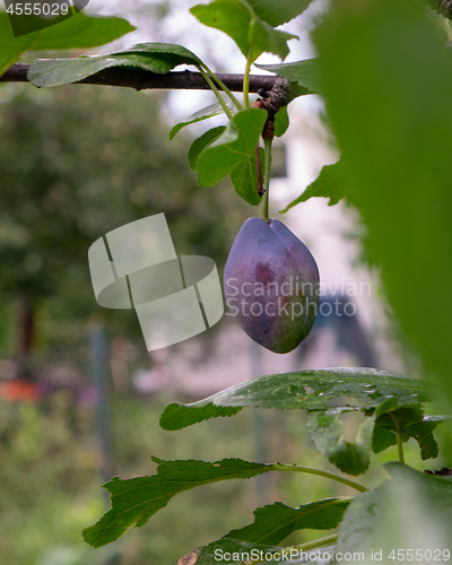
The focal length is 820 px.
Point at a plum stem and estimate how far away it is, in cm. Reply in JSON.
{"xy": [267, 177], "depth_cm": 25.9}
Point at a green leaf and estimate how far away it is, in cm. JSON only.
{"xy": [303, 394], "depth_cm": 24.1}
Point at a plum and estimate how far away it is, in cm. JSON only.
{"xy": [271, 285], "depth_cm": 26.2}
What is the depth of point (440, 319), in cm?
12.7
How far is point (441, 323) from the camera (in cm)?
12.7
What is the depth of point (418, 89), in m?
0.13
